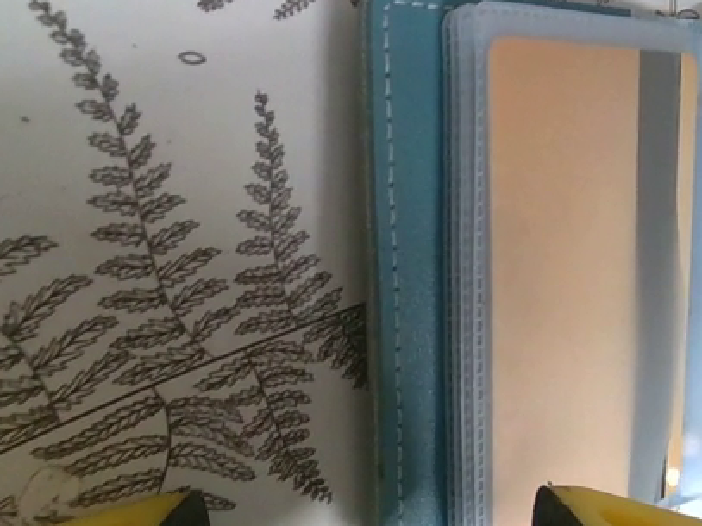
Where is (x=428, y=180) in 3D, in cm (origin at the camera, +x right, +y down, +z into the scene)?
(1.1, -1.2, 9.6)

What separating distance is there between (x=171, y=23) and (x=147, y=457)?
0.185 ft

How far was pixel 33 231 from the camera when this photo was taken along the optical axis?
7.9 centimetres

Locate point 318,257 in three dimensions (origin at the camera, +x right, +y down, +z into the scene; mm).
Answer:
(-5, -1, 98)

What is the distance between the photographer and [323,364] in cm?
10.1

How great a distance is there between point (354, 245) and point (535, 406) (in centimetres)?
4.0

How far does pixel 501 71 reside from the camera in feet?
0.309

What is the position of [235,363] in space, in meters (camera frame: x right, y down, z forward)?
(-0.016, 0.014, 0.094)

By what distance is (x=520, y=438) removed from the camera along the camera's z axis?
107 mm

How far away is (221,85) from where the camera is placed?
88mm

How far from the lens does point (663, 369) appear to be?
12.6cm

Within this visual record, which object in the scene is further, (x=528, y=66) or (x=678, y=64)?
(x=678, y=64)

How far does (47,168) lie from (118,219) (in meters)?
0.010

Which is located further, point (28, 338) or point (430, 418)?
point (430, 418)

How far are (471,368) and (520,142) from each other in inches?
1.35

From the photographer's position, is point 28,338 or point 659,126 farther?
point 659,126

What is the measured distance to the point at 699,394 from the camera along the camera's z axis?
0.443 ft

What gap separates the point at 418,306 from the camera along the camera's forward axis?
9.8 cm

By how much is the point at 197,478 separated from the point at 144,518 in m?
0.014

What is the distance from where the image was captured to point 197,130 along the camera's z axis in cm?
8.7
